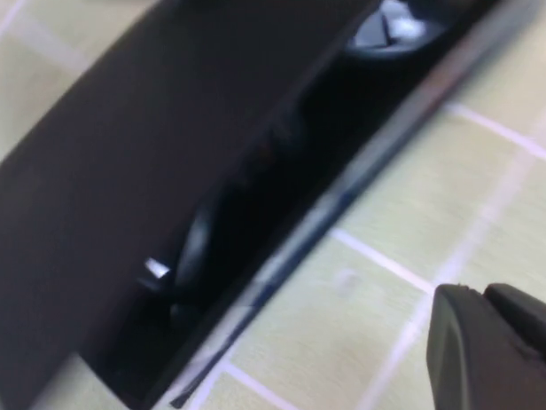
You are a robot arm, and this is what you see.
Tell me how far into the scene point <147, 214> sits, measured from the camera. (Unit: mm) Just the number. -> 124
What distance is point <478, 149> from the camera at in mm? Just the number. -> 157
Estimate the camera's range to point <30, 156>. (Unit: mm) Just the number. -> 132
Which is the more faraway one, point <404, 338> or point <187, 68>? -> point <404, 338>
